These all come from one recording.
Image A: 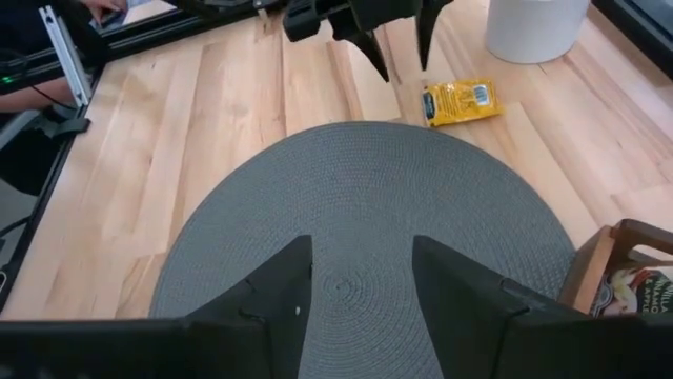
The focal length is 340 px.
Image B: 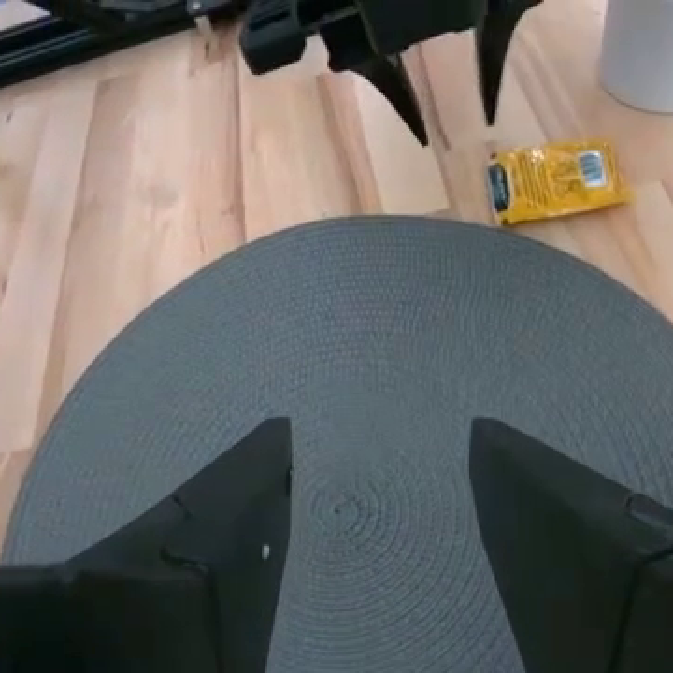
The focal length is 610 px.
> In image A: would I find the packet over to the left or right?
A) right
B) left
A
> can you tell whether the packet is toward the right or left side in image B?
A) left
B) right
B
